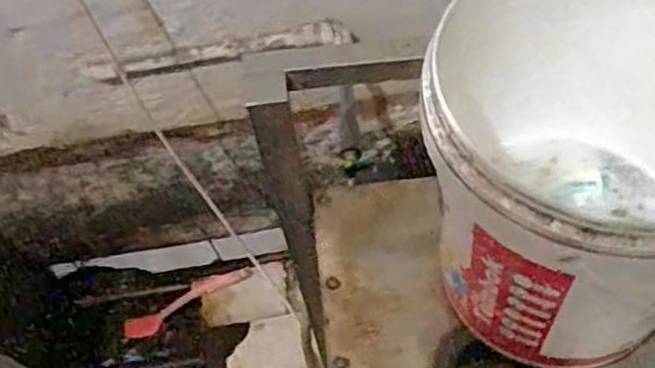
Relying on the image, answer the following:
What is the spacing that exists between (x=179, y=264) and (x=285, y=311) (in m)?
0.25

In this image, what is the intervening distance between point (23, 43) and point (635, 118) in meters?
0.89

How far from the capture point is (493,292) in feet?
2.01

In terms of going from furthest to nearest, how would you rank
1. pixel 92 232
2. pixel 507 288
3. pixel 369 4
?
pixel 92 232 > pixel 369 4 > pixel 507 288

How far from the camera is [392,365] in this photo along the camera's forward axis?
2.368 ft

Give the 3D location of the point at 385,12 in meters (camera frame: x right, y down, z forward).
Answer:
(0.103, -0.287, 1.201)

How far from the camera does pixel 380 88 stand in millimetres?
1258

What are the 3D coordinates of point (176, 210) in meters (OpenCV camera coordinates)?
(-0.287, 0.057, 1.431)

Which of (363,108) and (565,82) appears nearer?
(565,82)

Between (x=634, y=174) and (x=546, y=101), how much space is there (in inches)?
5.48

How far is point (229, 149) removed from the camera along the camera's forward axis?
1.31 m

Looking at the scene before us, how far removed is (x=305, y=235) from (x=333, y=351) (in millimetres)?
802

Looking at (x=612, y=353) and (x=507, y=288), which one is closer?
(x=507, y=288)

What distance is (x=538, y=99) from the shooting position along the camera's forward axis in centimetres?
73.7

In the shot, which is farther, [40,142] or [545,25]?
[40,142]

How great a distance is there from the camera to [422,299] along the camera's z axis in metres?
0.75

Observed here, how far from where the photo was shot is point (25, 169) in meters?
1.32

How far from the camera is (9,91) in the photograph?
121.4 cm

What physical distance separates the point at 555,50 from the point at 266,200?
0.84 metres

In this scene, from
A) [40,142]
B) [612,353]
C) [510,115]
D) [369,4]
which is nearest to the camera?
[612,353]

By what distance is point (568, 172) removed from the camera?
2.495ft

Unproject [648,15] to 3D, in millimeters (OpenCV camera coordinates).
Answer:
(308, -163, 640)

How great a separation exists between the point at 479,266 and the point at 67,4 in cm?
75.3
